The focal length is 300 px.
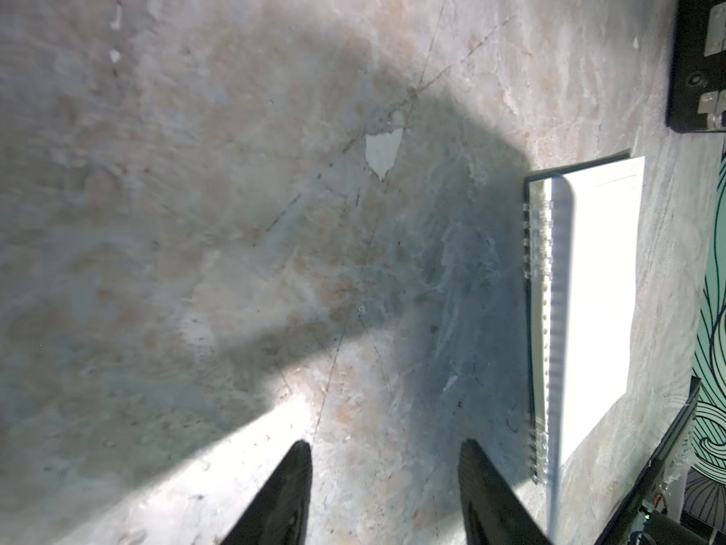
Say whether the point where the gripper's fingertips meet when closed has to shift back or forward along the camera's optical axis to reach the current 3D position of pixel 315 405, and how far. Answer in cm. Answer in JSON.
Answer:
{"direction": "forward", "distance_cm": 2.5}

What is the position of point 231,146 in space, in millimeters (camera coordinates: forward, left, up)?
(94, 39, 35)

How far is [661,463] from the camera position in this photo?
39.1cm

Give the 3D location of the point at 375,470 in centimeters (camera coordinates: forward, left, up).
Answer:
(13.8, -0.6, -8.5)

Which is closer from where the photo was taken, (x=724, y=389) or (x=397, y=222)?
(x=397, y=222)

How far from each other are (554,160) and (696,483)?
0.787m

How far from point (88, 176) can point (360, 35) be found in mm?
91

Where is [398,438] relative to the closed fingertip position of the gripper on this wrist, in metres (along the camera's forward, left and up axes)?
(0.048, -0.010, -0.021)

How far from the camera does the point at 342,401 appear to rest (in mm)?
125

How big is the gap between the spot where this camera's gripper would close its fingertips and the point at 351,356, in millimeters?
38

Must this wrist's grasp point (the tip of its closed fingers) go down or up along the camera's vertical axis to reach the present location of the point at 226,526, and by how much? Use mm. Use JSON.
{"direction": "down", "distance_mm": 31}

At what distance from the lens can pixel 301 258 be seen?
109mm

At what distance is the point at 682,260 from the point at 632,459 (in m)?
0.236

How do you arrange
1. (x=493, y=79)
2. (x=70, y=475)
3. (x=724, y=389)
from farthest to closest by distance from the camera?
(x=724, y=389), (x=493, y=79), (x=70, y=475)

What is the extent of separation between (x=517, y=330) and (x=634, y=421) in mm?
297

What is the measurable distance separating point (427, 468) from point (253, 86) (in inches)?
6.83

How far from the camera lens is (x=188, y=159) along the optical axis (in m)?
0.090

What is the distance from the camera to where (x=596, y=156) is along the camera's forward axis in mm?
203

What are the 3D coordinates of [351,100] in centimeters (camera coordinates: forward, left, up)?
(11.1, 0.4, 5.7)

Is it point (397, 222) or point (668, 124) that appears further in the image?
point (668, 124)

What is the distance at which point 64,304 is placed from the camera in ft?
0.269

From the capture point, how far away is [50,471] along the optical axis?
85 mm

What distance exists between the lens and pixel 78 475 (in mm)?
87

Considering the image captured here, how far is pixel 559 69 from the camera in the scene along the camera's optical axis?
169 millimetres

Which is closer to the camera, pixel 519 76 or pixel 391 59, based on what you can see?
pixel 391 59

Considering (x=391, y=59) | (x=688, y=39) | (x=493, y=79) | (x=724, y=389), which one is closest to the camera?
(x=391, y=59)

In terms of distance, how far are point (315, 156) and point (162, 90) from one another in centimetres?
4.3
